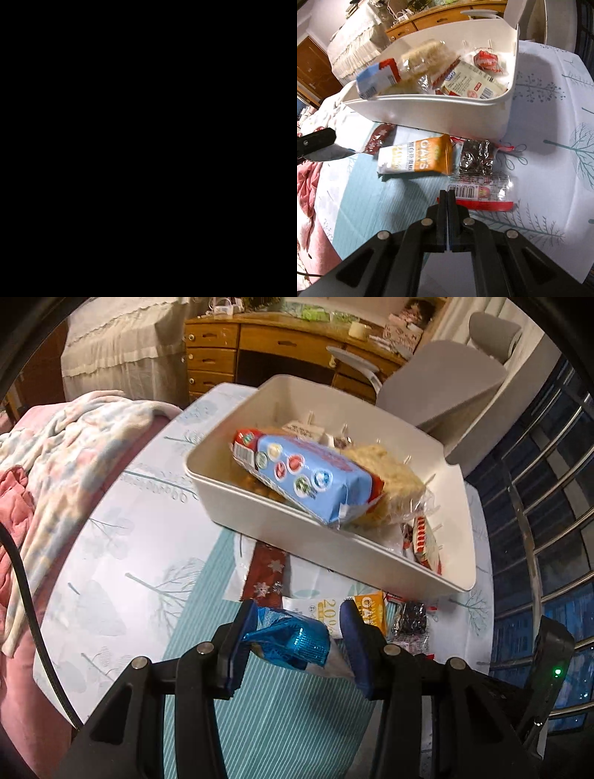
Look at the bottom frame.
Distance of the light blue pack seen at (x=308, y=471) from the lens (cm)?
16.5
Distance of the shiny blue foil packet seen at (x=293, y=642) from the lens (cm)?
8.9
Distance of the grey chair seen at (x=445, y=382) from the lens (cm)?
38.8
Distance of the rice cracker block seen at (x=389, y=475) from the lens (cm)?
20.1
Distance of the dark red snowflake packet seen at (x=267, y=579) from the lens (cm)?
21.9
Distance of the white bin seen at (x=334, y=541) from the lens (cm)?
19.4
